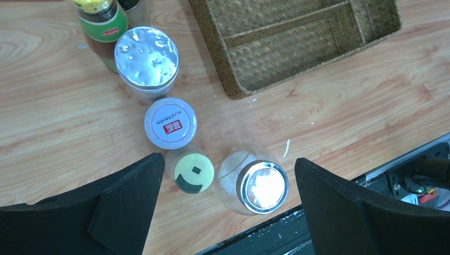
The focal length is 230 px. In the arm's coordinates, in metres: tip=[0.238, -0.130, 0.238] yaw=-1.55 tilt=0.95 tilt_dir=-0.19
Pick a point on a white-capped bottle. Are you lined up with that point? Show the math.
White-capped bottle: pixel (171, 123)
Where the gripper would land if it went straight down: (196, 148)
Error right in the picture ≈ -0.032 m
Error up in the picture ≈ 0.030 m
Picture right, in the arm's axes = (cos(yaw), sin(yaw)) = (cos(-1.55), sin(-1.55)) = (0.021, -1.000)
Picture up, in the arm's axes = (-sin(yaw), cos(yaw)) = (1.000, 0.021)
Move = error right * picture right + error up * picture up = -0.032 * (0.021, -1.000) + 0.030 * (1.000, 0.021) = (0.029, 0.033) m
Goal = tip + move = (0.238, -0.130) + (0.029, 0.033) = (0.267, -0.097) m
Distance to move = sqrt(0.029^2 + 0.033^2) = 0.044 m
Lined up (within 0.02 m)? 0.044 >= 0.02, so no
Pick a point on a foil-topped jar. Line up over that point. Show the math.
Foil-topped jar: pixel (147, 56)
Where the gripper would land if it went straight down: (196, 148)
Error right in the picture ≈ -0.057 m
Error up in the picture ≈ 0.086 m
Picture right, in the arm's axes = (cos(yaw), sin(yaw)) = (cos(-1.55), sin(-1.55)) = (0.021, -1.000)
Picture up, in the arm's axes = (-sin(yaw), cos(yaw)) = (1.000, 0.021)
Move = error right * picture right + error up * picture up = -0.057 * (0.021, -1.000) + 0.086 * (1.000, 0.021) = (0.085, 0.059) m
Goal = tip + move = (0.238, -0.130) + (0.085, 0.059) = (0.323, -0.071) m
Distance to move = sqrt(0.085^2 + 0.059^2) = 0.103 m
Lined up to begin with (within 0.02 m)? 0.103 >= 0.02, so no
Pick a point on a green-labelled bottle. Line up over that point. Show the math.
Green-labelled bottle: pixel (101, 24)
Where the gripper would land if it went straight down: (196, 148)
Error right in the picture ≈ -0.095 m
Error up in the picture ≈ 0.106 m
Picture right, in the arm's axes = (cos(yaw), sin(yaw)) = (cos(-1.55), sin(-1.55)) = (0.021, -1.000)
Picture up, in the arm's axes = (-sin(yaw), cos(yaw)) = (1.000, 0.021)
Move = error right * picture right + error up * picture up = -0.095 * (0.021, -1.000) + 0.106 * (1.000, 0.021) = (0.104, 0.097) m
Goal = tip + move = (0.238, -0.130) + (0.104, 0.097) = (0.342, -0.033) m
Distance to move = sqrt(0.104^2 + 0.097^2) = 0.142 m
Lined up to begin with (within 0.02 m)? 0.142 >= 0.02, so no
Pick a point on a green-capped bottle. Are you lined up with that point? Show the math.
Green-capped bottle: pixel (194, 171)
Where the gripper would land if it went straight down: (196, 148)
Error right in the picture ≈ -0.005 m
Error up in the picture ≈ -0.026 m
Picture right, in the arm's axes = (cos(yaw), sin(yaw)) = (cos(-1.55), sin(-1.55)) = (0.021, -1.000)
Picture up, in the arm's axes = (-sin(yaw), cos(yaw)) = (1.000, 0.021)
Move = error right * picture right + error up * picture up = -0.005 * (0.021, -1.000) + (-0.026) * (1.000, 0.021) = (-0.026, 0.004) m
Goal = tip + move = (0.238, -0.130) + (-0.026, 0.004) = (0.212, -0.126) m
Distance to move = sqrt((-0.026)^2 + 0.004^2) = 0.026 m
Lined up (within 0.02 m)? 0.026 >= 0.02, so no
